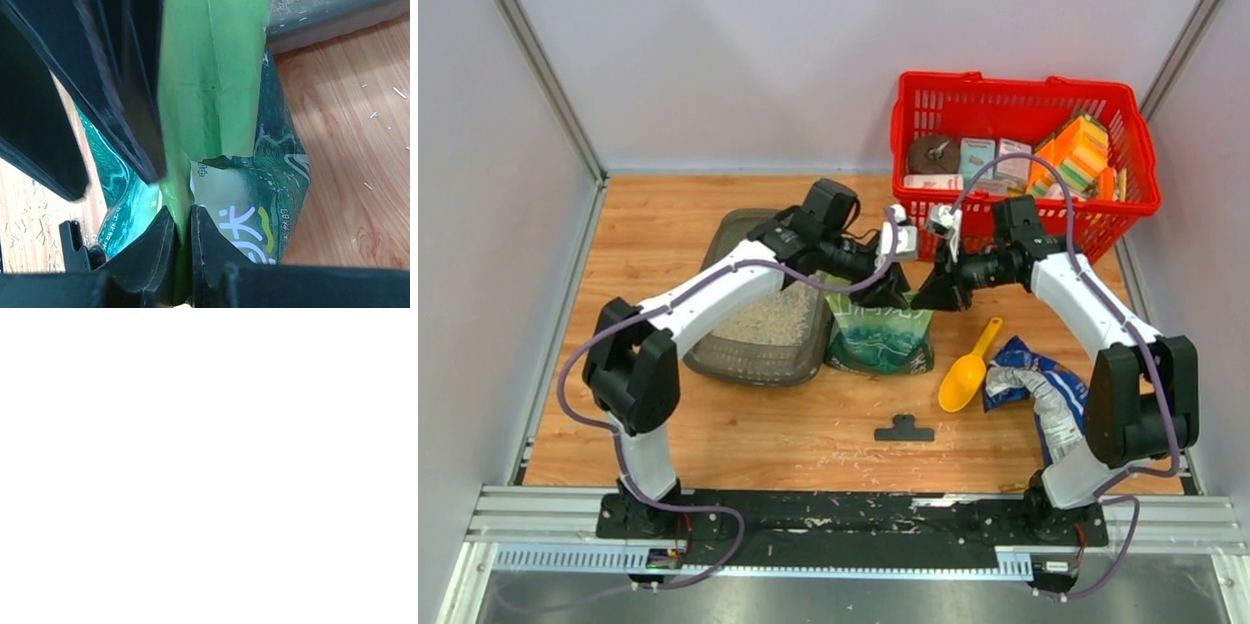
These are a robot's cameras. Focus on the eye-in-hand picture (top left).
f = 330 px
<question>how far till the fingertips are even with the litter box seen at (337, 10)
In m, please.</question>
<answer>0.158</answer>
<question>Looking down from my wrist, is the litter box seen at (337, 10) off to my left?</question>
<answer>Nope.</answer>
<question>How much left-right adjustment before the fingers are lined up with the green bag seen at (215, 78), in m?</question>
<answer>0.022 to the right</answer>
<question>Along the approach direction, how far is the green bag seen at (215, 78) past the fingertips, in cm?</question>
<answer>6.0</answer>
